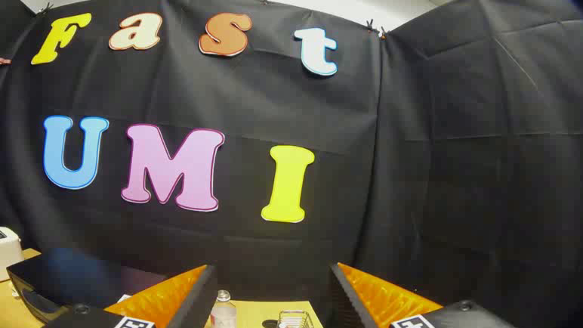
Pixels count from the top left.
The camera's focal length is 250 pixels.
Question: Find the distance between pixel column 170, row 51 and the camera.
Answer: 76.9 centimetres

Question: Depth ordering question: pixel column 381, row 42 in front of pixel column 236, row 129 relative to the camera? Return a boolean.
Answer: False

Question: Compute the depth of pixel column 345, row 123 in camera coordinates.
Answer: 94.9 centimetres

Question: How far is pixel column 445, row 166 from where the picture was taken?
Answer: 69.2 centimetres

